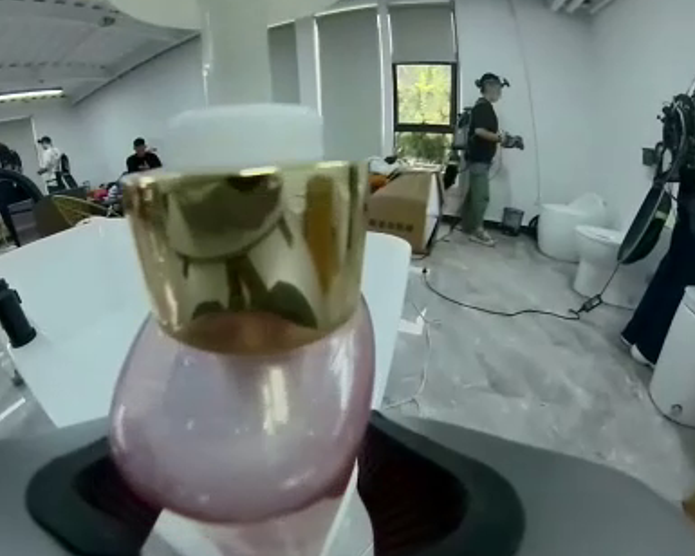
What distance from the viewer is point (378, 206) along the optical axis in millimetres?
2151

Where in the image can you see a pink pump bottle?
(240, 389)

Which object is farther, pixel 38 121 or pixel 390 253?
pixel 38 121

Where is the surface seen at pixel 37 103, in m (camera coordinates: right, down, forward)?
(-5.792, -3.686, 2.595)

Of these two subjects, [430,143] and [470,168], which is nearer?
[470,168]

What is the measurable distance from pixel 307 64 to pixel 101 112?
4.347 metres

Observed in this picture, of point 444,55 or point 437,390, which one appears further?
point 444,55

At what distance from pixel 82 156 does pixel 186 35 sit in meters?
4.043

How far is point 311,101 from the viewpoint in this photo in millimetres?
3004

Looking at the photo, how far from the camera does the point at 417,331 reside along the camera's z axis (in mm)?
1315

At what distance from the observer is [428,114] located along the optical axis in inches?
117.18

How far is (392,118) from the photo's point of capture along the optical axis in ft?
9.846

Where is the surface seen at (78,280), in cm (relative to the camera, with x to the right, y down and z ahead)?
(-117.8, 0.7, 83.8)

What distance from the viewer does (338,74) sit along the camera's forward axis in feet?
9.389

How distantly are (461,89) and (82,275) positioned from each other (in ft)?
12.054

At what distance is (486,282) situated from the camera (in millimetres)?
1840

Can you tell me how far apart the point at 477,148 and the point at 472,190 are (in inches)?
15.43

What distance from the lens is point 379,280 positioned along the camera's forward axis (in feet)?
1.705
